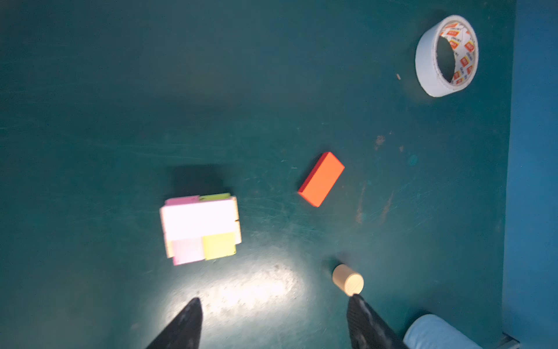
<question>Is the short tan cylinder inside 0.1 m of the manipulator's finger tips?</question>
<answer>no</answer>
